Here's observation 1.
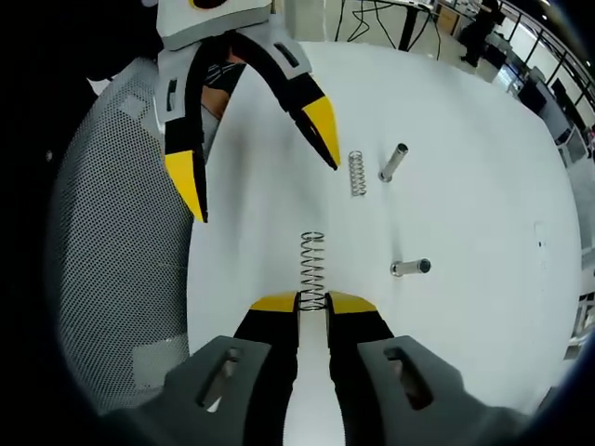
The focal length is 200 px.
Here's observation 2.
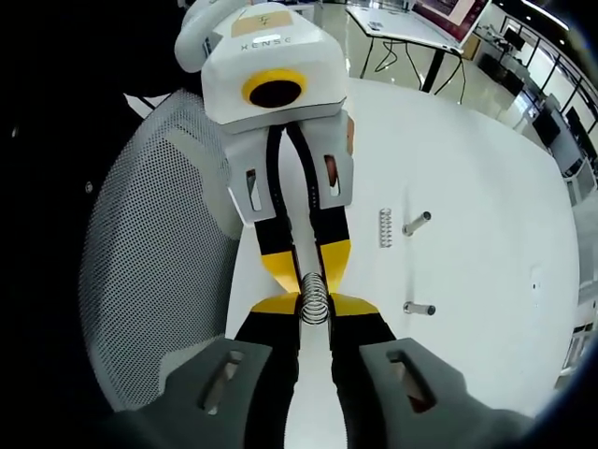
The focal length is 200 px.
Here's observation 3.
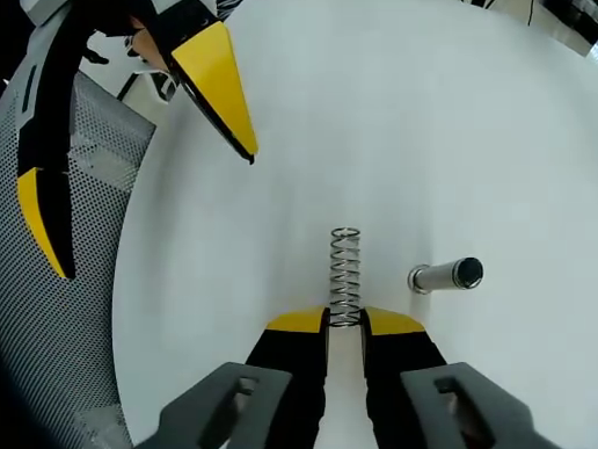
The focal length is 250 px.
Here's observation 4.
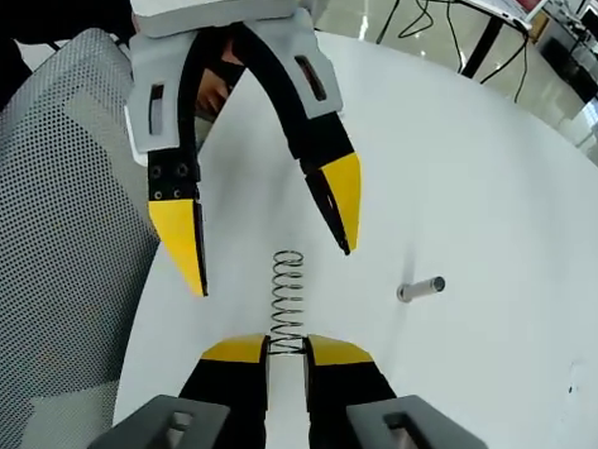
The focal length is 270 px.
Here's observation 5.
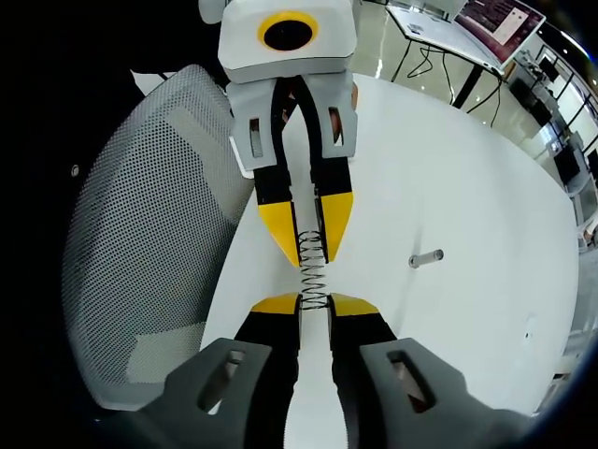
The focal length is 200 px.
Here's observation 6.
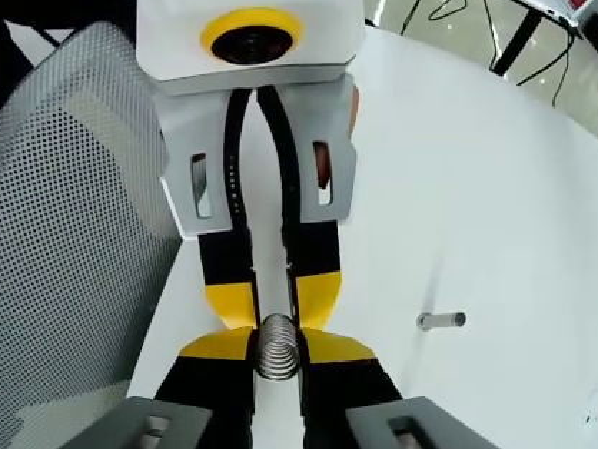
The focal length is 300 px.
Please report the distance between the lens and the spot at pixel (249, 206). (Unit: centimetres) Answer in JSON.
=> {"estimate_cm": 26.9}
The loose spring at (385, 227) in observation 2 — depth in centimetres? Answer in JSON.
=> {"estimate_cm": 25.6}
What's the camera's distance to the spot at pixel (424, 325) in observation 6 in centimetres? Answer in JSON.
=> {"estimate_cm": 24.0}
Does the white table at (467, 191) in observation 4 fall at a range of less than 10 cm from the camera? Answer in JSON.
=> {"estimate": false}
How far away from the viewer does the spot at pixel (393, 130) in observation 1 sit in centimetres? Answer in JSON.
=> {"estimate_cm": 24.8}
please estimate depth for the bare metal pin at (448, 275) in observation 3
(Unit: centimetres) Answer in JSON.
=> {"estimate_cm": 7.2}
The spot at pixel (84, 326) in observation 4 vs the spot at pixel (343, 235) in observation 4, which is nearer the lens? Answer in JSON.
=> {"estimate": "spot at pixel (343, 235) in observation 4"}
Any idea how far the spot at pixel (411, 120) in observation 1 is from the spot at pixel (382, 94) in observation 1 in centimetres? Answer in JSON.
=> {"estimate_cm": 7.2}
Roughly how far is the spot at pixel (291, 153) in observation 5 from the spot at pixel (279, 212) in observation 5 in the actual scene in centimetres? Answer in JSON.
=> {"estimate_cm": 18.2}
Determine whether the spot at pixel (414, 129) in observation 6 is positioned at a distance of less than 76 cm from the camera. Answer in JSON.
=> {"estimate": true}
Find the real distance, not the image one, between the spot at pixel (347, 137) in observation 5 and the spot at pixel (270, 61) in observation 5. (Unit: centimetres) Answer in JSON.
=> {"estimate_cm": 6.5}
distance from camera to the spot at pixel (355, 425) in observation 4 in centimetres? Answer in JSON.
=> {"estimate_cm": 4.7}
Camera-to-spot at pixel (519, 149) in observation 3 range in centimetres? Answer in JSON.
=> {"estimate_cm": 12.9}
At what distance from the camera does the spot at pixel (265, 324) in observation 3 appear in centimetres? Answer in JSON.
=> {"estimate_cm": 12.9}
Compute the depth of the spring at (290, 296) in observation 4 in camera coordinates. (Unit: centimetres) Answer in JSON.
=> {"estimate_cm": 21.6}
